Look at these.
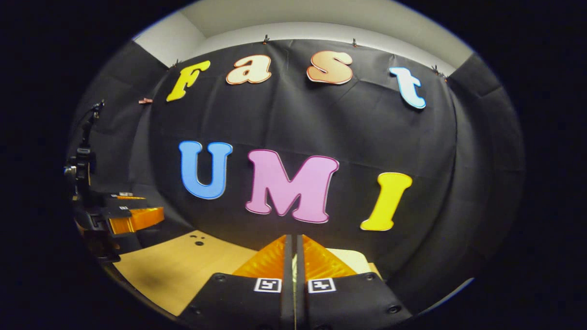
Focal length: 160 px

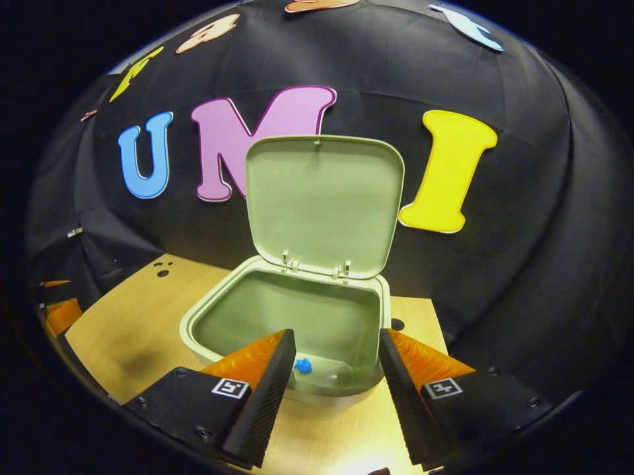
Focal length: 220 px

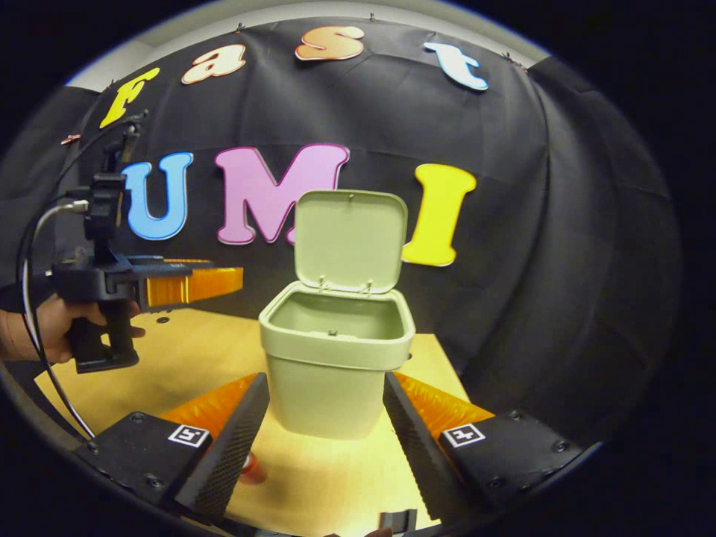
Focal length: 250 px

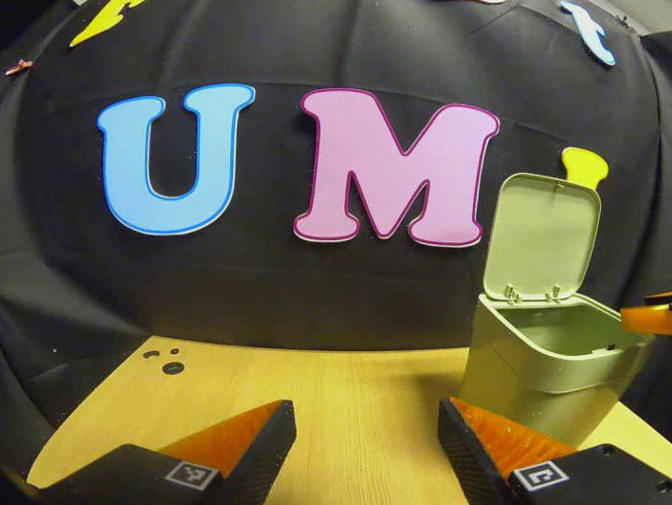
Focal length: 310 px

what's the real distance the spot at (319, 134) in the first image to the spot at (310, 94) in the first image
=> Just about 0.20 m.
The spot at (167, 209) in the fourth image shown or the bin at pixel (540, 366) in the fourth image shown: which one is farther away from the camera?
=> The spot at (167, 209) in the fourth image shown sits farther back.
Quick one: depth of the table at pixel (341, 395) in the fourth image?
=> Looks like 0.51 m.
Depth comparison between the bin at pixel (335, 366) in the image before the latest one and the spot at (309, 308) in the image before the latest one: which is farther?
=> the spot at (309, 308) in the image before the latest one
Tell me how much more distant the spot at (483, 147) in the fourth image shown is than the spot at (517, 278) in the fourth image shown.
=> Roughly 0.11 m.
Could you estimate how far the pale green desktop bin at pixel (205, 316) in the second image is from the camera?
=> Maybe 0.20 m.
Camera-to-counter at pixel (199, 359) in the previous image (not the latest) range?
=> 0.50 m from the camera.
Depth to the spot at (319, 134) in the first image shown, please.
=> 0.57 m from the camera.
